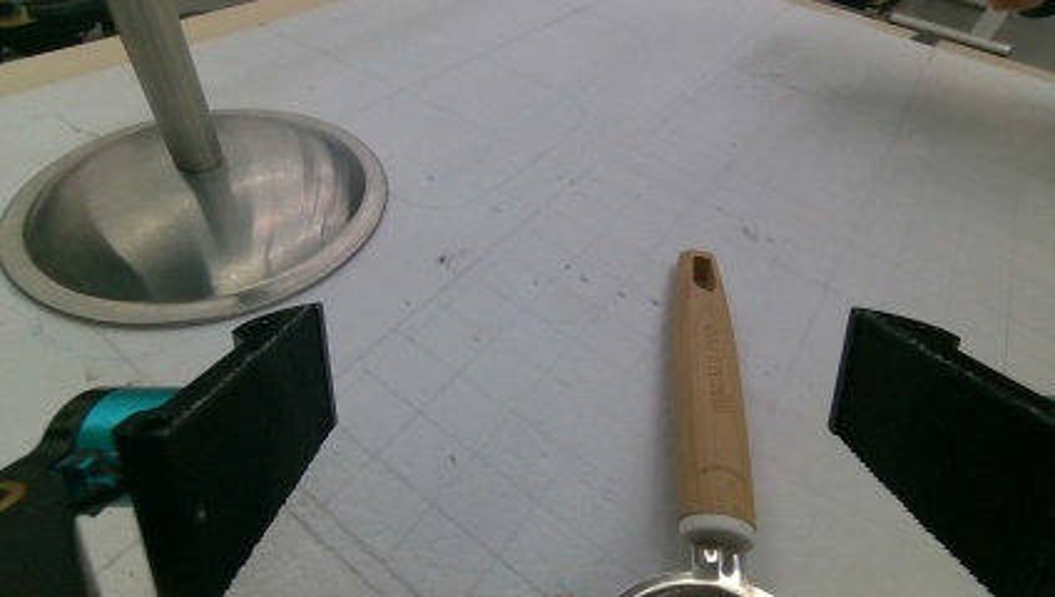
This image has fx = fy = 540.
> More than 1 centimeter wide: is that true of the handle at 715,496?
Yes.
